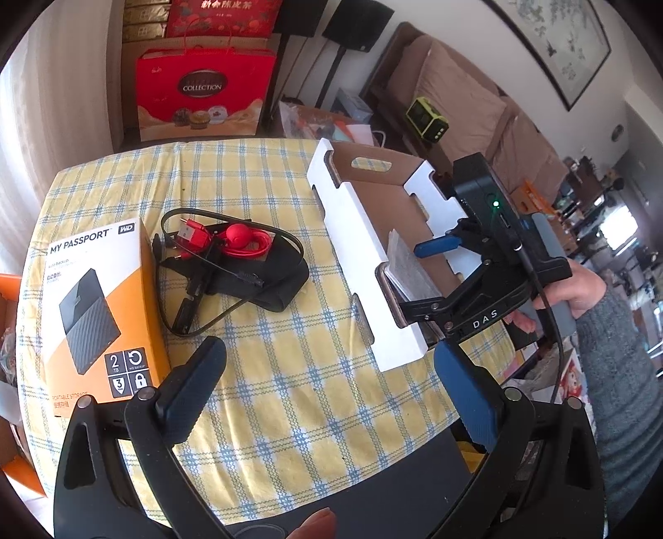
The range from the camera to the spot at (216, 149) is 28.3 cm.
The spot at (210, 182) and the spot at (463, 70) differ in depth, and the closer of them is the spot at (210, 182).
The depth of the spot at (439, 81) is 72.2 cm.
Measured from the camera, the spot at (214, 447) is 13.7 cm away.
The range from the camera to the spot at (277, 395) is 17.7 cm.
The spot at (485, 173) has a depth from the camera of 14.3 cm.
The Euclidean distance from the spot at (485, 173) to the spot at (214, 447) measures 27.0 cm.
